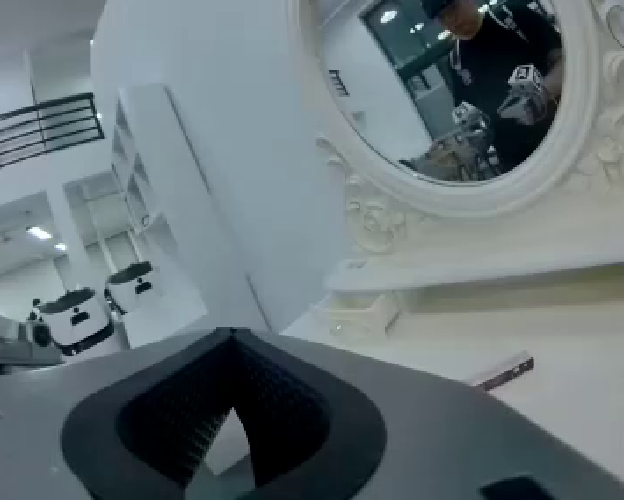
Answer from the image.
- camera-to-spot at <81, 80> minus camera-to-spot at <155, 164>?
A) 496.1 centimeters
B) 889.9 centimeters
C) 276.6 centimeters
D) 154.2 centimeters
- D)
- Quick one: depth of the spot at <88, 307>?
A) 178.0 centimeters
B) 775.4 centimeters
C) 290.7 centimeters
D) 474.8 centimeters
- A)
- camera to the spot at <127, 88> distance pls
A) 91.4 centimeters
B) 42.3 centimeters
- A)
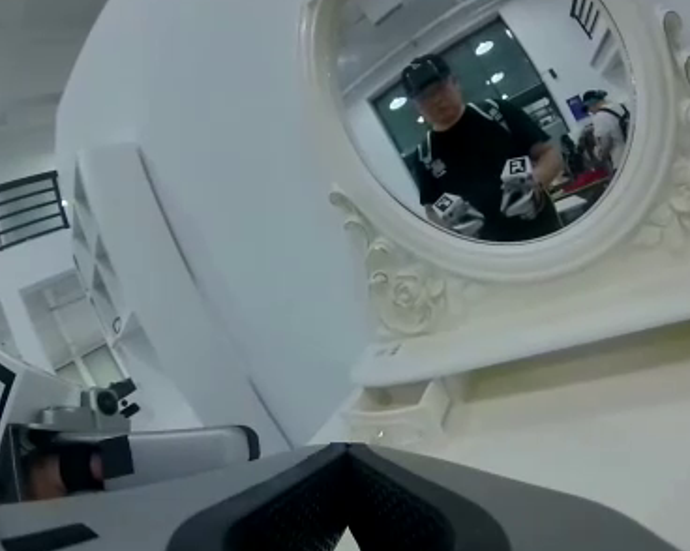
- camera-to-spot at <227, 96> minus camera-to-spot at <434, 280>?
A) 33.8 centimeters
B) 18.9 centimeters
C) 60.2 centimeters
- B)
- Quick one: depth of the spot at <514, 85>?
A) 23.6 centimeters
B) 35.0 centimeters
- B)
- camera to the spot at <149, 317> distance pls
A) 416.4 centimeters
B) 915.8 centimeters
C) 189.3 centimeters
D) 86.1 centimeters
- D)
